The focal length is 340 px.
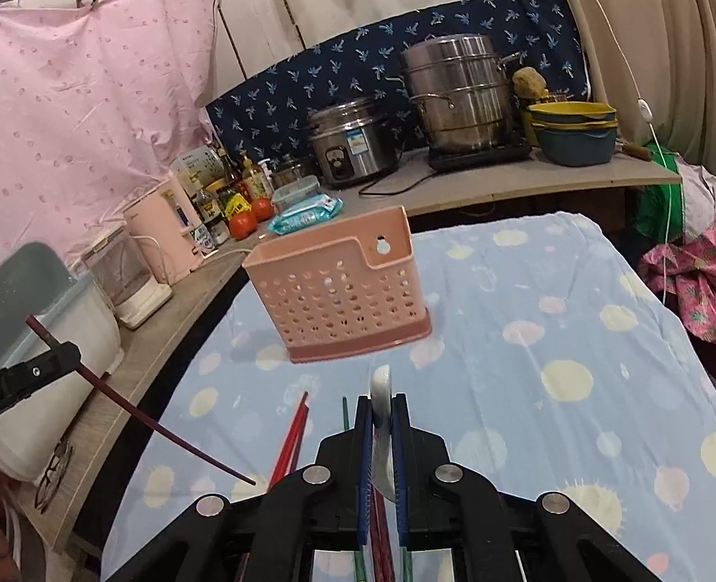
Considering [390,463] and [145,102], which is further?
[145,102]

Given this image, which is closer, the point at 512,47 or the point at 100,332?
the point at 100,332

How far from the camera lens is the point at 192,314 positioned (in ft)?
1.96

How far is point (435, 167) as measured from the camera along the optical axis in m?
0.86

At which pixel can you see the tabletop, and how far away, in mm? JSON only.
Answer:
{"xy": [574, 338], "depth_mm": 313}

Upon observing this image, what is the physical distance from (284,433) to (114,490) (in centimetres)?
32.7

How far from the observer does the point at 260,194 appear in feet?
3.88

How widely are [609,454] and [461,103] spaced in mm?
814

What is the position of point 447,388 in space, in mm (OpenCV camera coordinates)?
(88, 95, 321)

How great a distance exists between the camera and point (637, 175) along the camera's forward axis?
554 mm

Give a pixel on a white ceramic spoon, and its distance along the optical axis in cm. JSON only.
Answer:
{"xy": [382, 393], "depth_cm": 11.6}

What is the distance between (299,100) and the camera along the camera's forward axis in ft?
3.80

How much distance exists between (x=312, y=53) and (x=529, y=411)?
1284mm

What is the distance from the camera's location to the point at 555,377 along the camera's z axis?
0.28 metres

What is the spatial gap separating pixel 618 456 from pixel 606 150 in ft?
2.45

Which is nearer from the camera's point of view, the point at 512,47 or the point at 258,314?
the point at 258,314

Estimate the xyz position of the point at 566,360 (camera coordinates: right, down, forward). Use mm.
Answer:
(207, 66, 294)

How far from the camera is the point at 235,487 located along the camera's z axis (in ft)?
0.98

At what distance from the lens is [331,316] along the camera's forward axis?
0.39 metres
